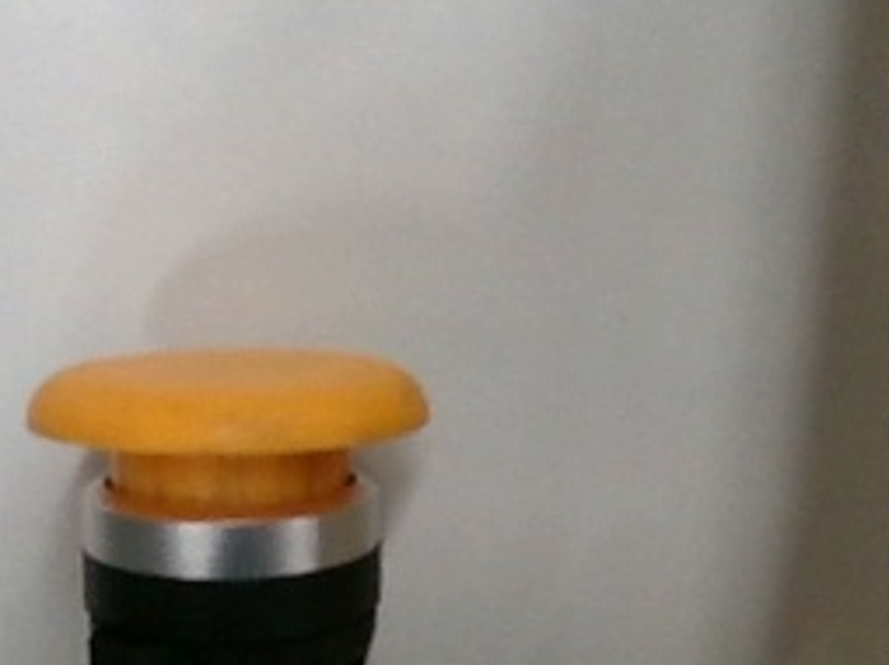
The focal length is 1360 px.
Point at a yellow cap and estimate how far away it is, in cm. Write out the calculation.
Location: (218, 432)
Edges: (43, 434), (397, 434)
Span in the image = 397 - 43 = 354 px
Actual span ≈ 3.4 cm
Depth = focal length · actual span / span in the image = 1360 · 3.4 / 354 = 13.1 cm
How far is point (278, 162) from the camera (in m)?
0.157
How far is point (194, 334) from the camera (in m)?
0.159
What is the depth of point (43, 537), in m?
0.163
